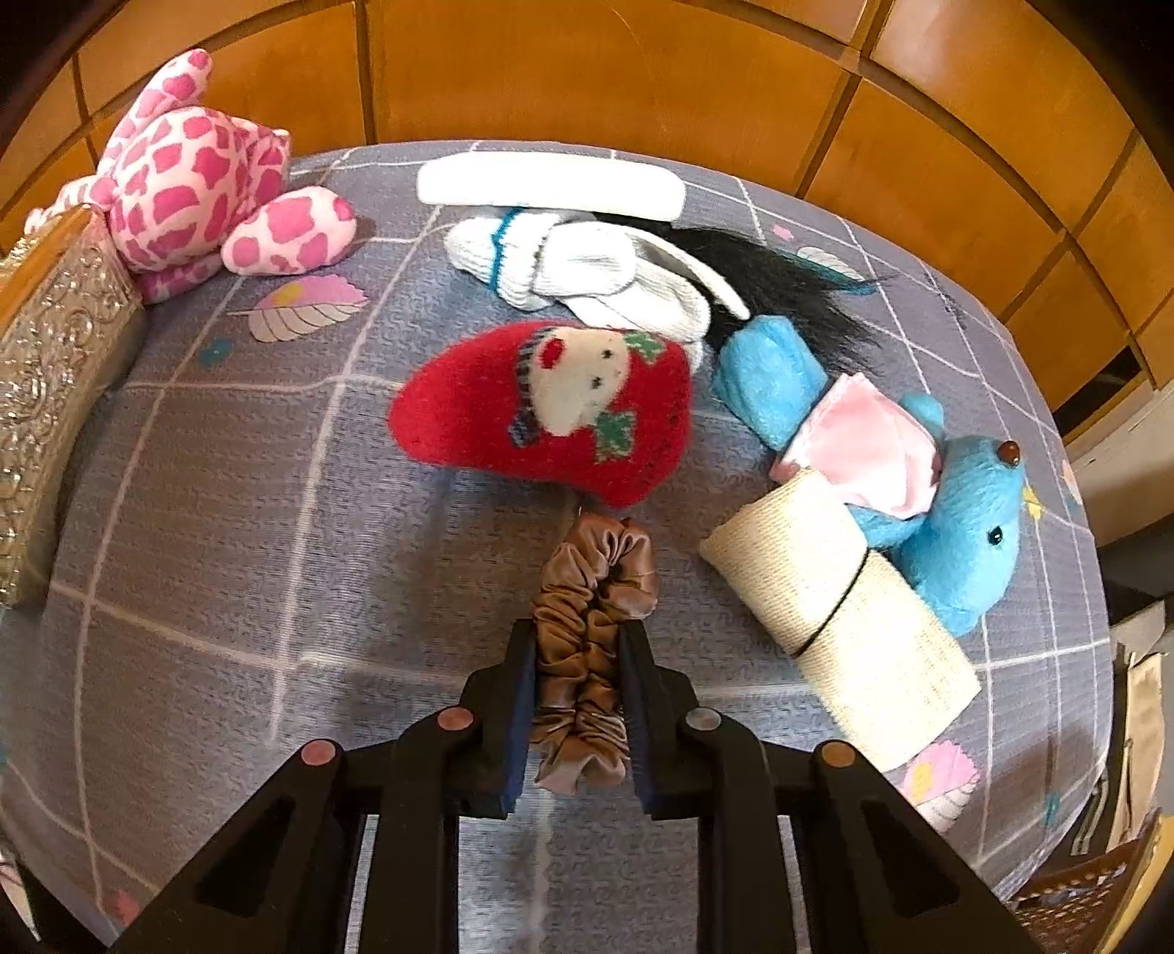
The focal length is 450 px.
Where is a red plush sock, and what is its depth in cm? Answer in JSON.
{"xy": [588, 409], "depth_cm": 12.7}
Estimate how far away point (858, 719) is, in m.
0.109
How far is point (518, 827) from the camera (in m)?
0.102
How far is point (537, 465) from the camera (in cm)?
13.2
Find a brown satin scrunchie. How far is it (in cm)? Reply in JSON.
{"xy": [601, 574], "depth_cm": 11.4}
